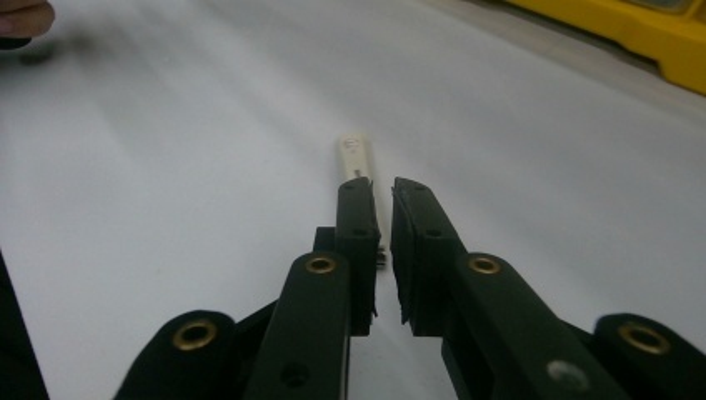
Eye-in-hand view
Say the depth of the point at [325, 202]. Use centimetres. Approximately 15.7cm.
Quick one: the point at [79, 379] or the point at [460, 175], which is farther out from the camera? The point at [460, 175].
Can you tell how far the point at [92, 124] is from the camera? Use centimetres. Approximately 19.4cm.
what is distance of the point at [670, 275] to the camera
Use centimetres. Approximately 13.0cm.
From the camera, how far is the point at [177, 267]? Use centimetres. Approximately 14.1cm.
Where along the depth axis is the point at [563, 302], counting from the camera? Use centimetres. Approximately 12.7cm.
